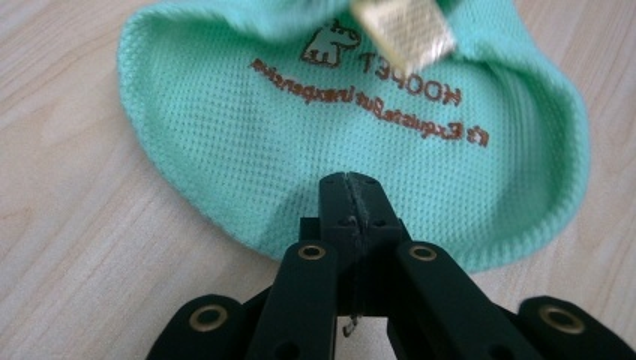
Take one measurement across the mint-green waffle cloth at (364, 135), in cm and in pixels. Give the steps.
Real span ≈ 16.1 cm
Endpoints: (137, 135), (587, 135)
Apparent span = 587 − 137 = 450 px
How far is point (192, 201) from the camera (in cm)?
10.2
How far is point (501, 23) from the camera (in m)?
0.129
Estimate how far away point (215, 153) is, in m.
0.094
